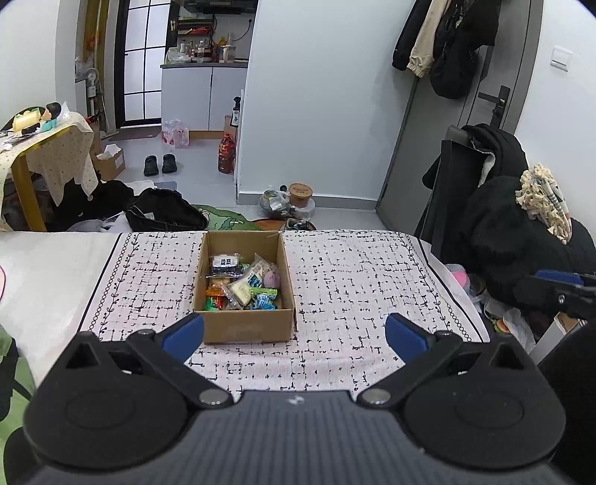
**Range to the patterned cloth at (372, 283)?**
roughly 0.603 m

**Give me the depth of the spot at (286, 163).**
roughly 1.552 m

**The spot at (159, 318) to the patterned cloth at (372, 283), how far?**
roughly 0.449 m

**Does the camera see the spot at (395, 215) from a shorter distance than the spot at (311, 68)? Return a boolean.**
false

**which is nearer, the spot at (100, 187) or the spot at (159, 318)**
the spot at (159, 318)

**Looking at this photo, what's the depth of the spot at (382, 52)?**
roughly 1.158 m

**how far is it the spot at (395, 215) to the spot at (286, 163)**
roughly 0.724 m

